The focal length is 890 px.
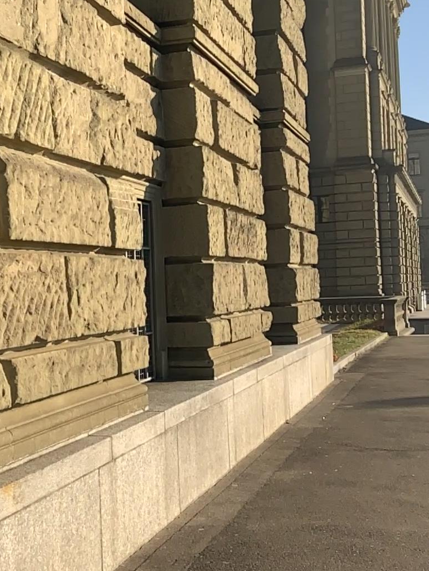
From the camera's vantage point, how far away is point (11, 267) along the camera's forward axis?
4.11m

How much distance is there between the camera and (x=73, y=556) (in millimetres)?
4230

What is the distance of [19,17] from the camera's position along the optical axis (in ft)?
14.6

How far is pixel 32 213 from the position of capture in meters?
4.32
